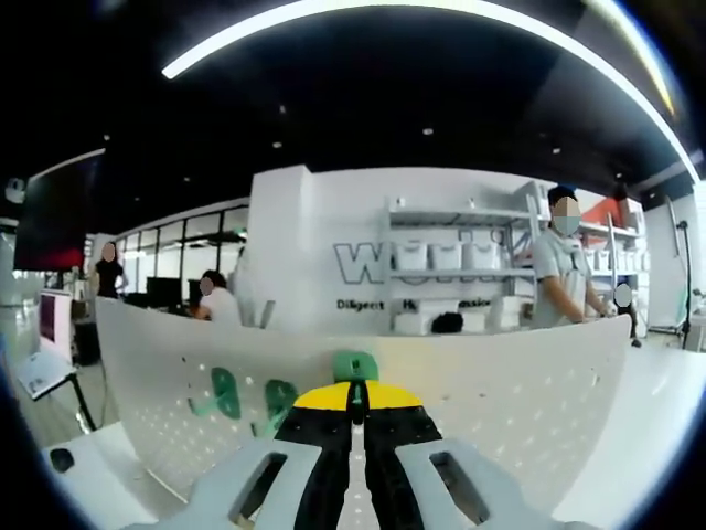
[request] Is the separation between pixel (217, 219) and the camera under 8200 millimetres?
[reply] yes
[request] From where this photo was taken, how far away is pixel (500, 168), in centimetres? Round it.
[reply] 240 centimetres from the camera.
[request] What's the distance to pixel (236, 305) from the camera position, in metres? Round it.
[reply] Estimated at 2.11 metres.
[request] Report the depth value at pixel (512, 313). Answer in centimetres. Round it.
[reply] Close to 194 centimetres.
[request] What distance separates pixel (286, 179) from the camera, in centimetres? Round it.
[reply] Depth: 259 centimetres.
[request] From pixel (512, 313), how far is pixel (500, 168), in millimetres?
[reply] About 1846 millimetres apart.
